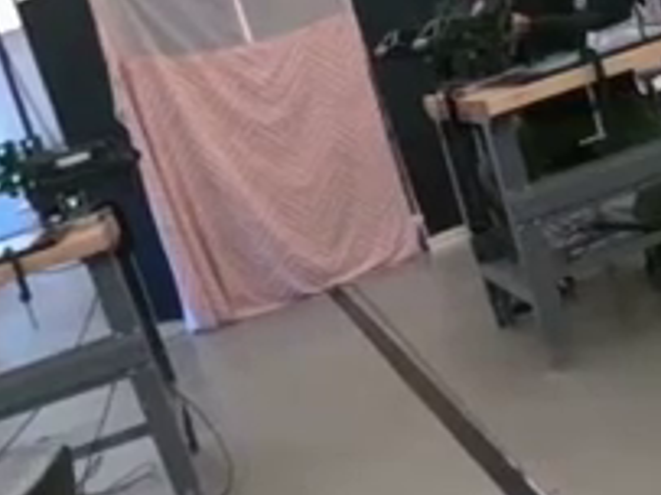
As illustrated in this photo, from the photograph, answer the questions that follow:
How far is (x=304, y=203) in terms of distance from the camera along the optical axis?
5.20 m

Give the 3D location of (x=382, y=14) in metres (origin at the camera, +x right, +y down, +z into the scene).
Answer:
(0.247, -1.097, 5.124)

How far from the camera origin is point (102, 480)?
3.49m

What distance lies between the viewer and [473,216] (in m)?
3.74

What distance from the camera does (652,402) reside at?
275.3 cm

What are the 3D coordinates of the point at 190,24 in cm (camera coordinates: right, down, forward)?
(-65.4, -103.2, 502.1)

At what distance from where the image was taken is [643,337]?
3.26 metres

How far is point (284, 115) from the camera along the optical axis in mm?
5136

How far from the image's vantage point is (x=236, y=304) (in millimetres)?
5188

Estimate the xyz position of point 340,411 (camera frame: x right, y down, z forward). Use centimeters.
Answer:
(3.1, 54.2, 344.2)

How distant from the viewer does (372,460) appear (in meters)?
2.95

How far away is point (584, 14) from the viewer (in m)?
3.39
